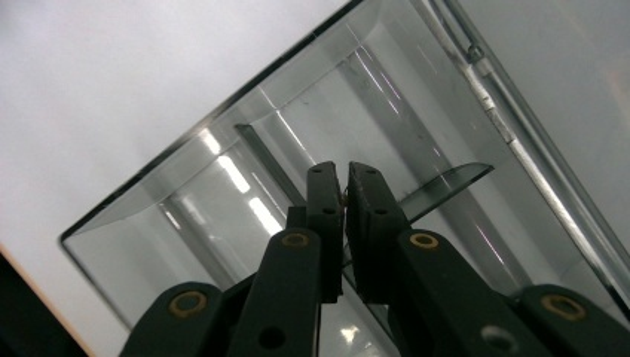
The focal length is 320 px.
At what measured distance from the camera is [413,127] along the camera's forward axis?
0.414ft

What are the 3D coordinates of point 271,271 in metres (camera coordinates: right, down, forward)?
(-0.008, 0.017, 0.060)

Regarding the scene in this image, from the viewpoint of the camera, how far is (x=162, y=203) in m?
0.14

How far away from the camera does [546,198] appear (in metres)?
0.09

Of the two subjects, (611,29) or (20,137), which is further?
(20,137)

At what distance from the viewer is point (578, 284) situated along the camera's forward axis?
5.08 inches

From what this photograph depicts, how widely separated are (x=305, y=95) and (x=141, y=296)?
4.51 inches

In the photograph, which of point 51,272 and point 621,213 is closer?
point 621,213

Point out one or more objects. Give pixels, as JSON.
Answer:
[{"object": "clear box", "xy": [311, 149]}]

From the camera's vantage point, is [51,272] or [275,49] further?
[51,272]

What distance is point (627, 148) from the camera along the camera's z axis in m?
0.12

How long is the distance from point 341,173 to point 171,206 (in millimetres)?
74

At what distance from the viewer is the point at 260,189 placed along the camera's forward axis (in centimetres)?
13.4

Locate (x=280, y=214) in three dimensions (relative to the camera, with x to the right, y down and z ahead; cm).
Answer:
(-1.4, 1.5, 13.5)

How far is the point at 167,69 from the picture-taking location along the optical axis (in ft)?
0.43

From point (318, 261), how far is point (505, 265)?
10.4cm

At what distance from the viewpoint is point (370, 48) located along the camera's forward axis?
0.12 meters
